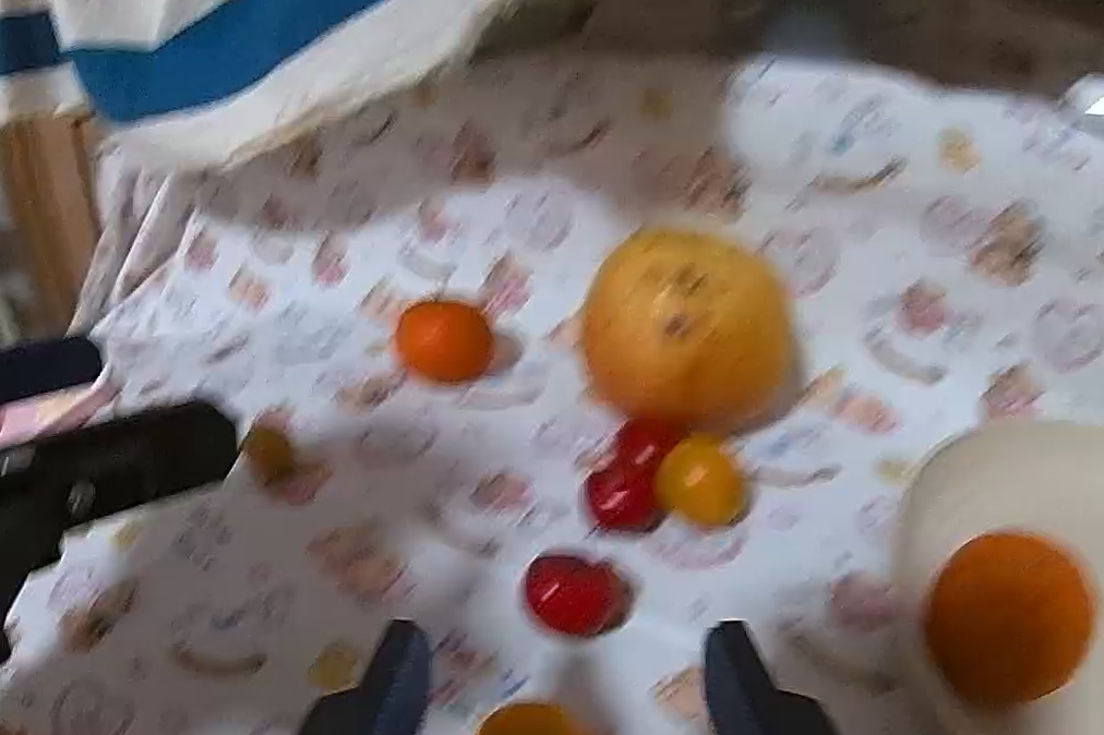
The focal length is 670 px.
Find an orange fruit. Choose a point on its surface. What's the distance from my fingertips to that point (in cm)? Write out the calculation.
Where the fingertips would meet: pixel (572, 646), depth ≈ 12.9 cm
Orange fruit: pixel (685, 324), depth ≈ 22.9 cm
Ahead = object depth − fingertip depth = 22.9 − 12.9 = 10.0 cm
Right of the fingertips ≈ 4.0 cm
Down from the fingertips ≈ -8.5 cm
Straight-line distance = √(ahead² + right² + down²) = √(10.0² + 4.0² + (-8.5)²) = 13.7 cm
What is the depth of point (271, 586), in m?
0.213
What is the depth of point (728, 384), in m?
0.238
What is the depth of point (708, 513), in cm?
21.7
